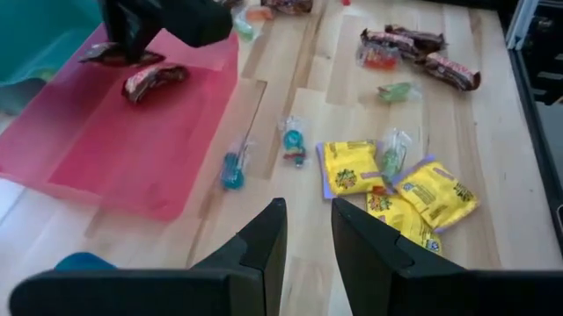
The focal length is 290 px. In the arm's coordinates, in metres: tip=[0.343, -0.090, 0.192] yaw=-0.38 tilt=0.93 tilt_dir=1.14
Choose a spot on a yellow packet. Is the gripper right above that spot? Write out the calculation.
Yellow packet: at (442, 200)
Spot straight below the gripper: (282, 291)
Offset right in the image ≈ 0.170 m
Offset up in the image ≈ 0.086 m
Image right, in the arm's axes = (cos(yaw), sin(yaw)) = (cos(-0.38), sin(-0.38)) = (0.929, -0.371)
Image up, in the arm's axes = (-sin(yaw), cos(yaw)) = (0.371, 0.929)
Move = offset right × image right + offset up × image up = 0.170 × (0.929, -0.371) + 0.086 × (0.371, 0.929) = (0.190, 0.017) m
New position = tip + move = (0.343, -0.090) + (0.190, 0.017) = (0.533, -0.073) m
Length of the move = √(0.190² + 0.017²) = 0.191 m
Lined up (within 0.02 m)? 0.191 ≥ 0.02, so no
